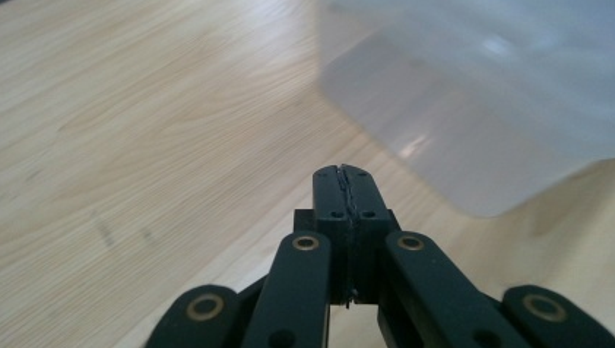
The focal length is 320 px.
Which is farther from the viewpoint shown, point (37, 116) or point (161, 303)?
point (37, 116)

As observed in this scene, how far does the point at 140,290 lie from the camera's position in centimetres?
19.0

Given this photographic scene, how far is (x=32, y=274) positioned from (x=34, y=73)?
17.7 centimetres

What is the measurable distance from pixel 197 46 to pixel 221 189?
5.70 inches

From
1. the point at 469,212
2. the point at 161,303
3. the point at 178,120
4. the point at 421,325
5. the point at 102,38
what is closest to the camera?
the point at 421,325

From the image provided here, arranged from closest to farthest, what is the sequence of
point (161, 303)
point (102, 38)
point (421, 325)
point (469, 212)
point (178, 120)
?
point (421, 325) → point (161, 303) → point (469, 212) → point (178, 120) → point (102, 38)

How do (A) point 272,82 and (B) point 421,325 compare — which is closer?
(B) point 421,325

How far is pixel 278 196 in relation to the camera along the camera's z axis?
217 mm

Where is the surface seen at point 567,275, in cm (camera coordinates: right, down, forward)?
(16.0, 6.2, 19.4)

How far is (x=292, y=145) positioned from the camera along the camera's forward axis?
23.5 cm

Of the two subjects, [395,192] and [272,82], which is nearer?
[395,192]

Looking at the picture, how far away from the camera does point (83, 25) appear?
0.295 meters

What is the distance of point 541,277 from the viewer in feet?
0.633

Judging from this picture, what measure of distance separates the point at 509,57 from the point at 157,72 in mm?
306

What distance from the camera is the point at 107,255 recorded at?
0.199m

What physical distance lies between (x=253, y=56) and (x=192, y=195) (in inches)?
5.32

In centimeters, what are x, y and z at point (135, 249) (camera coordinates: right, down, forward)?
(-11.0, 4.8, 20.1)

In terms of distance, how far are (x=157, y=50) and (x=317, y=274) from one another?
0.943 ft

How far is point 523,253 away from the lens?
0.200 m

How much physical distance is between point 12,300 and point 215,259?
0.121 m

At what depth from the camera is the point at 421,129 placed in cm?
24.3

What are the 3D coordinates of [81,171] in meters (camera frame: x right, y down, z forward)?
(-0.163, -0.002, 0.226)

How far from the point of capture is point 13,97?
0.257 metres
